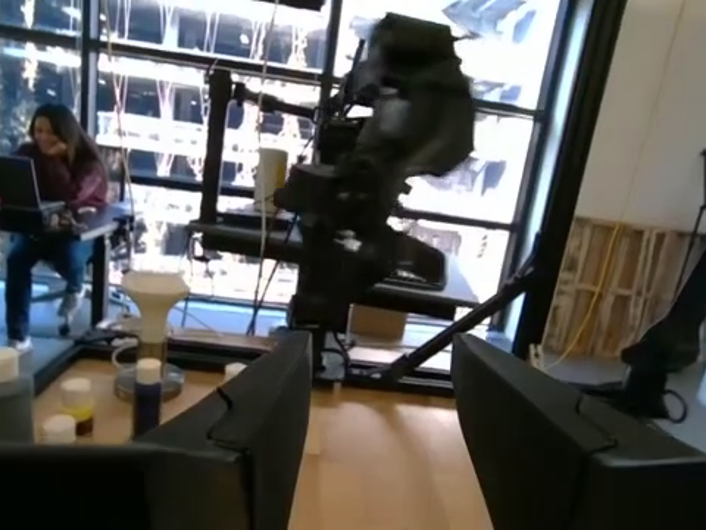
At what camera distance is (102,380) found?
68.5 cm

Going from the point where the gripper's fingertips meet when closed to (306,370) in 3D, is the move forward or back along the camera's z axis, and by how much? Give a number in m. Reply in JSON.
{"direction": "back", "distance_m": 0.017}

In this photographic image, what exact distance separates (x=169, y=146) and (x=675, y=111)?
11.141 feet

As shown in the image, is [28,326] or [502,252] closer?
[28,326]

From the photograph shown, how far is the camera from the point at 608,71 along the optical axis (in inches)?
28.41

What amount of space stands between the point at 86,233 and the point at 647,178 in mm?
3485

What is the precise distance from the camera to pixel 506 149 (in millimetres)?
3532

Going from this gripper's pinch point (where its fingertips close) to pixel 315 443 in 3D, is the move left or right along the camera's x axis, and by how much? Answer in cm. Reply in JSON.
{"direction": "left", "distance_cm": 5.6}

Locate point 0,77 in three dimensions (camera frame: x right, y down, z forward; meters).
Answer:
(-2.219, -1.180, 2.899)

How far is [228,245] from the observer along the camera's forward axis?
4.010ft

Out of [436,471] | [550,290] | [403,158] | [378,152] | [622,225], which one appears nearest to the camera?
[403,158]

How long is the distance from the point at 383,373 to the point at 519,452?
0.747 meters

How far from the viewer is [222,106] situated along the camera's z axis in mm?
1193

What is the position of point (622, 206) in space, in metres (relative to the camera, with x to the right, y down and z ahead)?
(1.885, -0.405, 3.381)

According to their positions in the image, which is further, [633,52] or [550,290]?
[633,52]

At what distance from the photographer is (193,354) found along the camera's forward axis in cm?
78.9

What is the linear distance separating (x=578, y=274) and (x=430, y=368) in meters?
3.017

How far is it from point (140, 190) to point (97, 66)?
81.5cm

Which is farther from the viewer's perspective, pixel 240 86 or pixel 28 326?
pixel 28 326

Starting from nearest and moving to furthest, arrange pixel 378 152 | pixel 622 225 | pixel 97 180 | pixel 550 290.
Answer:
pixel 378 152 < pixel 550 290 < pixel 97 180 < pixel 622 225

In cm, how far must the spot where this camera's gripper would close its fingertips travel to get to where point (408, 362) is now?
70.8

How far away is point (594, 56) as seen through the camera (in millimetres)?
711

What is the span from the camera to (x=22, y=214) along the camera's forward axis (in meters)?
1.808

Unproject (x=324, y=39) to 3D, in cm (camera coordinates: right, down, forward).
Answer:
(-18.8, -144.8, 305.2)

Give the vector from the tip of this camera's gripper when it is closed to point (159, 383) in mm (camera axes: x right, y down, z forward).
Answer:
(-240, 123, 453)

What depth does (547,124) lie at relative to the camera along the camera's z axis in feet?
11.434

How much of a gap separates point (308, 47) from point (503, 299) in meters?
2.755
